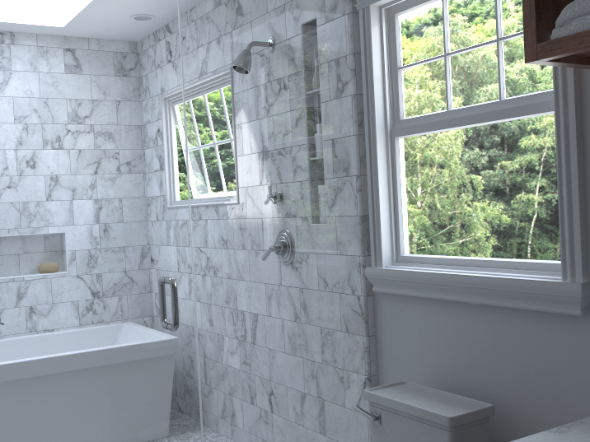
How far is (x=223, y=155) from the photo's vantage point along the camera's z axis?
22.0 ft

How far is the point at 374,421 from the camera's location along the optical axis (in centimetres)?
253

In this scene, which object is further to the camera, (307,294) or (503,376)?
(307,294)

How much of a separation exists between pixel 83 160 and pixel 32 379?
2340 millimetres

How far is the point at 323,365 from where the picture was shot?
5438mm

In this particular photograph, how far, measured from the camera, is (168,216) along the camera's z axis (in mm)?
6633

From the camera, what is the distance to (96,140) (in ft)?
22.7

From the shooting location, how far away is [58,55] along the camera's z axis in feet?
23.4

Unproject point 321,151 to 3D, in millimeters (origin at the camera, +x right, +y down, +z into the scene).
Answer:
(230, -592, 6241)

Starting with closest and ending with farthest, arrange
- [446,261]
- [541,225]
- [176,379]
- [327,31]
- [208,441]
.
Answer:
[446,261], [208,441], [176,379], [327,31], [541,225]

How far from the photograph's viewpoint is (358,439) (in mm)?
5319

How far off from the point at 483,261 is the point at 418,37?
13624 mm

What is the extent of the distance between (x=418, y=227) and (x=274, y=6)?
27.8ft

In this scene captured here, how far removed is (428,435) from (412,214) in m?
12.7

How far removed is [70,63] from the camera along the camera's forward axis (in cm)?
715

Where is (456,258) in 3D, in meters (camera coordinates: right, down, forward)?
(0.57, 0.13, 2.57)

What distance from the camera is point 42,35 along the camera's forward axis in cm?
714

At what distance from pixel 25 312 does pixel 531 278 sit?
4.78 meters

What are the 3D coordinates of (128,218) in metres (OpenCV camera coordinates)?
(-1.53, -0.02, 6.74)

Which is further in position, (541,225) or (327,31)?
(541,225)

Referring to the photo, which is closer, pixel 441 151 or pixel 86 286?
pixel 86 286

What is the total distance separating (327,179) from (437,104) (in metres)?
9.47

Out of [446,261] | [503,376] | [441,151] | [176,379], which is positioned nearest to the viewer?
[503,376]
